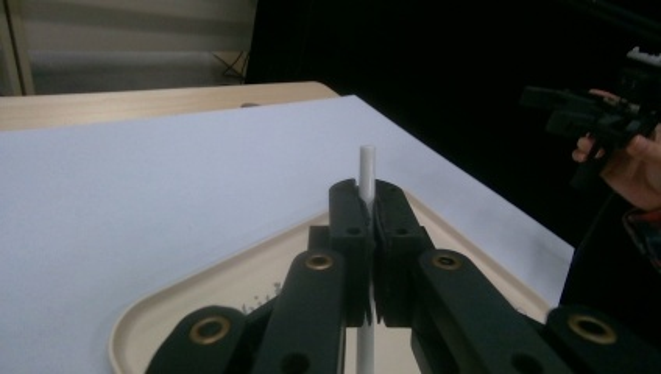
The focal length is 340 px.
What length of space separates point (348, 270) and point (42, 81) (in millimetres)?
1838

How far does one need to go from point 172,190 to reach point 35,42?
4.434 feet

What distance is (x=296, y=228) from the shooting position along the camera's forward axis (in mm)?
350

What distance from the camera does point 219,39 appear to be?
69.33 inches

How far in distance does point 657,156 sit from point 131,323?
0.51m

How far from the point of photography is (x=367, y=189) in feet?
0.32

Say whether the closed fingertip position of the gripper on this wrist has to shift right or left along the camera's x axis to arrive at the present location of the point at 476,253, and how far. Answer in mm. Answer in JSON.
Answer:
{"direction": "right", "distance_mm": 176}

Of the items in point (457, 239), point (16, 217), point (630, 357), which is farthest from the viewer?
point (457, 239)

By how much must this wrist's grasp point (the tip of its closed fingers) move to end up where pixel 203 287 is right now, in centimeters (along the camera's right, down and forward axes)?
(-11.2, 7.4, 15.8)

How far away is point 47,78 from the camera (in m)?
1.42

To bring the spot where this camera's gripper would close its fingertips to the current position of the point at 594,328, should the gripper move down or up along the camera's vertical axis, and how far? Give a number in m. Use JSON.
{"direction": "down", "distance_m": 0.016}

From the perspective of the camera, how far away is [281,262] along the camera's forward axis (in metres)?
0.32

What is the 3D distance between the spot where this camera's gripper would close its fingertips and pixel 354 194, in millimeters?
13

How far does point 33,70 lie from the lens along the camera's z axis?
138.8 cm

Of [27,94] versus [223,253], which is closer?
[223,253]

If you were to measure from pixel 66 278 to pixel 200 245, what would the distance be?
0.10 m

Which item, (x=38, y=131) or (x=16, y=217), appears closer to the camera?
(x=16, y=217)

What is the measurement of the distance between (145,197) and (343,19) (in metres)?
1.28

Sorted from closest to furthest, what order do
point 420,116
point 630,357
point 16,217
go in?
point 630,357, point 16,217, point 420,116

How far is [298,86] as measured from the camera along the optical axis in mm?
729

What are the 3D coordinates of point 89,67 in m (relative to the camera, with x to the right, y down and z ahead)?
(-1.127, -0.557, 1.566)

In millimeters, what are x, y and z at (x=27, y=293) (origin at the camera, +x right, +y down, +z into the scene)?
(-205, 72, 227)

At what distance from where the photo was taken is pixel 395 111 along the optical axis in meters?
1.30

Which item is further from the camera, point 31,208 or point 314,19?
point 314,19

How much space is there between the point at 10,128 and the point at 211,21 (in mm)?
1516

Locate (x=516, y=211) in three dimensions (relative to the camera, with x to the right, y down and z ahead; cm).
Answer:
(32.2, 4.2, 58.4)

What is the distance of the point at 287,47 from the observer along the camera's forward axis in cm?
152.9
